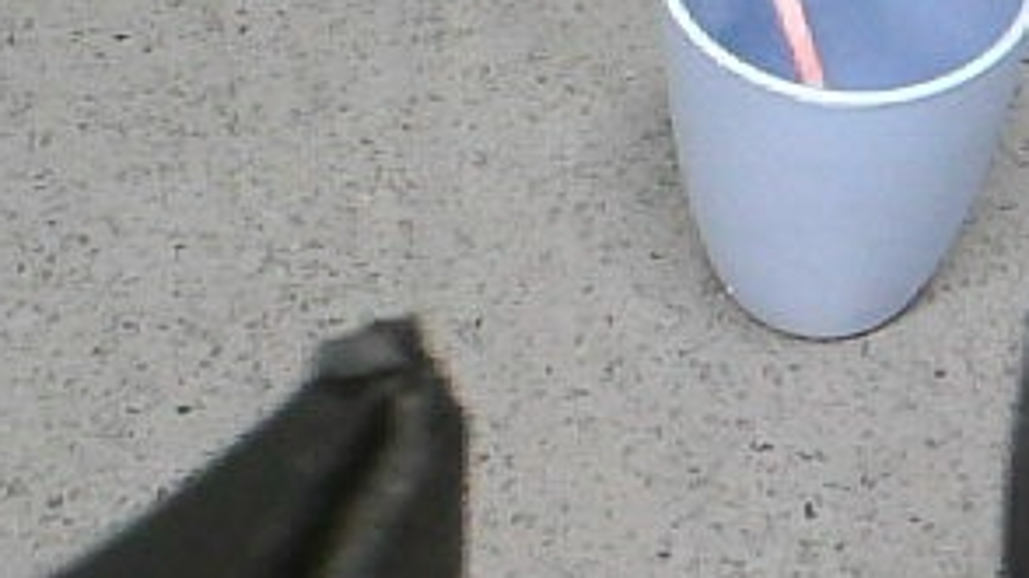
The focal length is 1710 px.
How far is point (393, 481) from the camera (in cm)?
10.1
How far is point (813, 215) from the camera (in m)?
0.351
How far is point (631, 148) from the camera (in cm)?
44.2
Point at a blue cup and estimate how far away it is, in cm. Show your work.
Position in the image: (831, 190)
Edges: (669, 97), (1021, 59)
Apparent span = √((1021 − 669)² + (97 − 59)²) = 354 px
Actual span ≈ 7.2 cm
Depth = focal length × actual span / apparent span = 1710 × 7.2 / 354 = 34.8 cm
